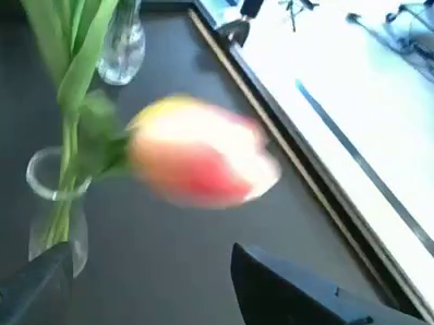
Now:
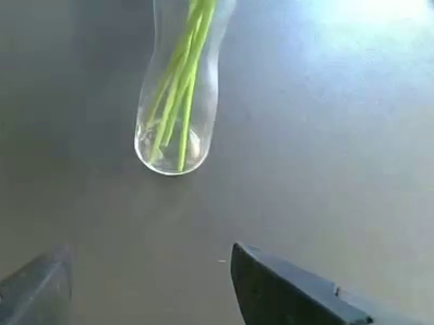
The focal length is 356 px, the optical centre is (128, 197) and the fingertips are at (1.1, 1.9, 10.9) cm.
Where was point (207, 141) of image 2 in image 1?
[86, 253]
